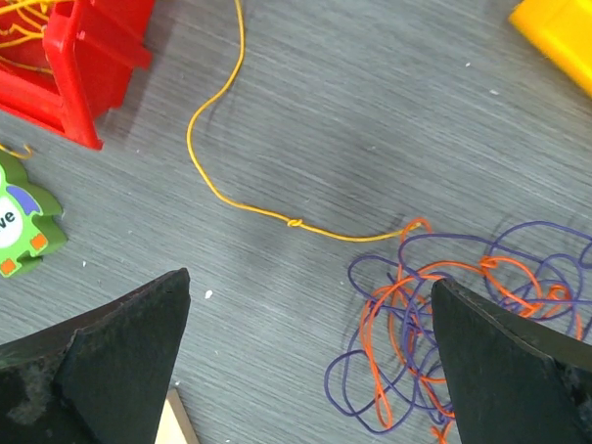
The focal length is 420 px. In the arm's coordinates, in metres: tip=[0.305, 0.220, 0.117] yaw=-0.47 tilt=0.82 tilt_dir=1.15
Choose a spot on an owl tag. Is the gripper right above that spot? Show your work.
Owl tag: at (1, 210)
Where the gripper would land: (322, 253)
Gap right in the picture: about -0.184 m
Gap up in the picture: about 0.025 m
Picture right, in the arm's axes = (cos(yaw), sin(yaw)) = (cos(-0.47), sin(-0.47)) = (0.892, -0.453)
Picture up, in the arm's axes = (-sin(yaw), cos(yaw)) = (0.453, 0.892)
Move = gap right * picture right + gap up * picture up = -0.184 * (0.892, -0.453) + 0.025 * (0.453, 0.892) = (-0.153, 0.106) m
Target = tip + move = (0.305, 0.220) + (-0.153, 0.106) = (0.152, 0.326) m
Distance to move = sqrt((-0.153)^2 + 0.106^2) = 0.186 m
Lined up (within 0.02 m)? 0.186 >= 0.02, so no
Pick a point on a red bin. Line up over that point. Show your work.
Red bin: at (90, 49)
Where the gripper would land: (322, 253)
Gap right in the picture: about -0.102 m
Gap up in the picture: about 0.099 m
Picture right, in the arm's axes = (cos(yaw), sin(yaw)) = (cos(-0.47), sin(-0.47)) = (0.892, -0.453)
Picture up, in the arm's axes = (-sin(yaw), cos(yaw)) = (0.453, 0.892)
Move = gap right * picture right + gap up * picture up = -0.102 * (0.892, -0.453) + 0.099 * (0.453, 0.892) = (-0.046, 0.135) m
Target = tip + move = (0.305, 0.220) + (-0.046, 0.135) = (0.259, 0.355) m
Distance to move = sqrt((-0.046)^2 + 0.135^2) = 0.143 m
Lined up before moving (within 0.02 m)? 0.143 >= 0.02, so no
